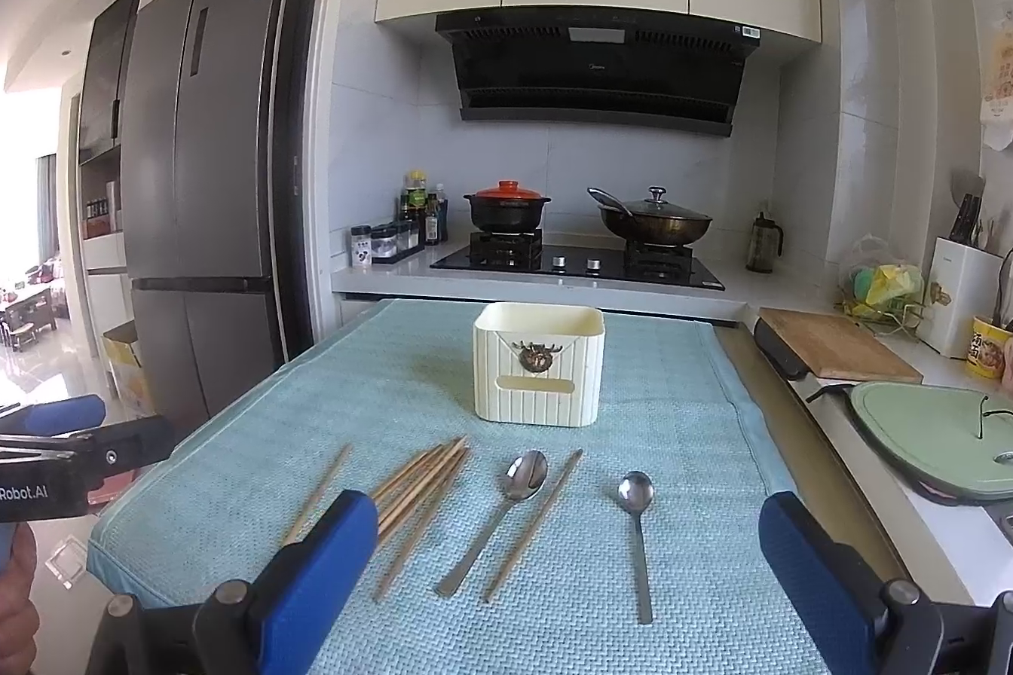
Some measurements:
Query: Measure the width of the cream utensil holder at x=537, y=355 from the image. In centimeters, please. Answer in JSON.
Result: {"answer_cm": 15.3}
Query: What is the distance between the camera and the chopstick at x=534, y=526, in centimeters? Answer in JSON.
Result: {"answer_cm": 41.0}
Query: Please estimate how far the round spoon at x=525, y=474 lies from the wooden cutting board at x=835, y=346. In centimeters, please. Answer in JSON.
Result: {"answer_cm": 56.6}
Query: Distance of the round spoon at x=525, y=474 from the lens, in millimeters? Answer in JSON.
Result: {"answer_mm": 461}
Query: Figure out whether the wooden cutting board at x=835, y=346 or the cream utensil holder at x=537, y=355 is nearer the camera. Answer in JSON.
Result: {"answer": "cream utensil holder"}
